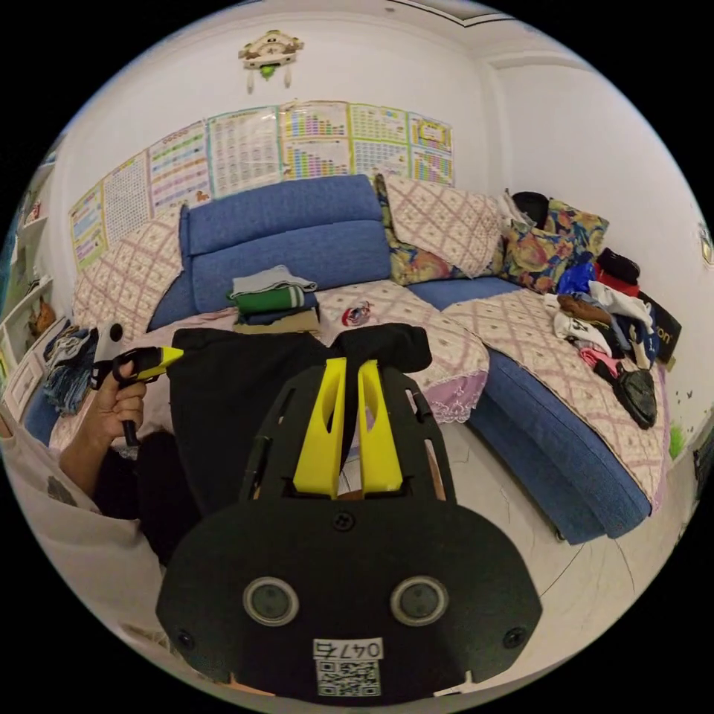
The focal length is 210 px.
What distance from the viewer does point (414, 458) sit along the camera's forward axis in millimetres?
68

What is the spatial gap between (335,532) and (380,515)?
0.013 m

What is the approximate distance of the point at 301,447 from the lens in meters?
0.070

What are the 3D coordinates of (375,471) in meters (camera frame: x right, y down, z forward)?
(0.005, 0.036, 0.064)

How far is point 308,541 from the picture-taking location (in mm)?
40

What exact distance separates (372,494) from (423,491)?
0.016 m

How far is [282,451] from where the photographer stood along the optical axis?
0.068 m

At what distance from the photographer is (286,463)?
6.5 cm

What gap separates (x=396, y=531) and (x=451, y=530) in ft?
0.050

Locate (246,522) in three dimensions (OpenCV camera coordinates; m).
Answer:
(-0.031, 0.043, 0.042)

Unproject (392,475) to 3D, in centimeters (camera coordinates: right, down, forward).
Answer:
(1.1, 3.7, 6.3)

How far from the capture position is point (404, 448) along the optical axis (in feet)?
0.233

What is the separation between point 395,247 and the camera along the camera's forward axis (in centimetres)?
98.6

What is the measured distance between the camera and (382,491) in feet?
0.197

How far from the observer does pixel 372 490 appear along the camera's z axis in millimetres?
60

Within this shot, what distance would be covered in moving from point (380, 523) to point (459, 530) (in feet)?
0.072
